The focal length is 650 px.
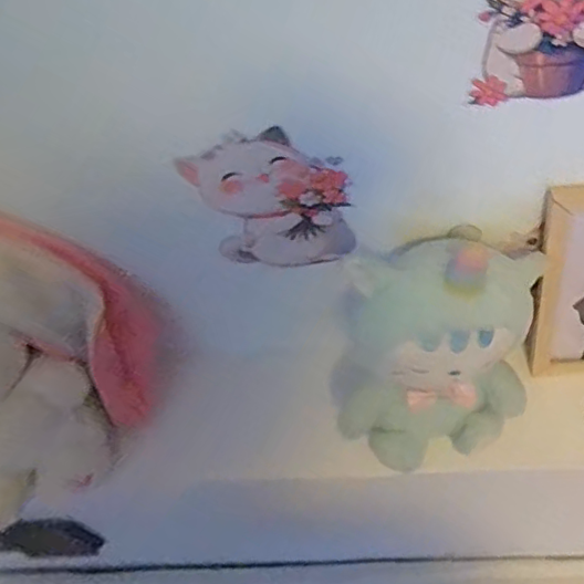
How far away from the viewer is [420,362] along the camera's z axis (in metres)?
0.481

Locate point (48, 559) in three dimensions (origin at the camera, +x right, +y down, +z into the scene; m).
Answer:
(-0.281, 0.312, 0.876)

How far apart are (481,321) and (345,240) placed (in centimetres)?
13.3

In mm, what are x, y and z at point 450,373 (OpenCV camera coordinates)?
(121, 61, 491)

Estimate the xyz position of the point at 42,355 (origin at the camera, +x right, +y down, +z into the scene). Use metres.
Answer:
(-0.202, 0.049, 0.593)

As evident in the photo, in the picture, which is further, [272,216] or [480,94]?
[272,216]

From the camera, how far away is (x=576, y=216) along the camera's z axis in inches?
18.17

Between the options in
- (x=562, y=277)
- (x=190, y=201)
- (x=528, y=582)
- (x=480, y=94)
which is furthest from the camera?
(x=528, y=582)

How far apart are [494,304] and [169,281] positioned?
30.2cm

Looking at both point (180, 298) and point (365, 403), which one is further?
point (180, 298)

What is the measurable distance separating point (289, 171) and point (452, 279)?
0.142 metres

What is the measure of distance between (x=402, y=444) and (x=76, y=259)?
311mm

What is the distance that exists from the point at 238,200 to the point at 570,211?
0.824ft

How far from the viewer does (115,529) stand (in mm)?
765

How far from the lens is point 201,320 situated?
659mm

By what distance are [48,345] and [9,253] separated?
85 millimetres

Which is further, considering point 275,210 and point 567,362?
point 567,362

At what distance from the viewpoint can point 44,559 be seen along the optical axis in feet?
2.876

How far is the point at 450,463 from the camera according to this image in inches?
23.13

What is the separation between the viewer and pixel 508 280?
0.452m

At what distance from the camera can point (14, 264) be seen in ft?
1.831

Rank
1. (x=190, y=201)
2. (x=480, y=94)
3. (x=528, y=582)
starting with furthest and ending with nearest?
(x=528, y=582)
(x=190, y=201)
(x=480, y=94)

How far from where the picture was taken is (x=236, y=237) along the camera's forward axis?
0.551m
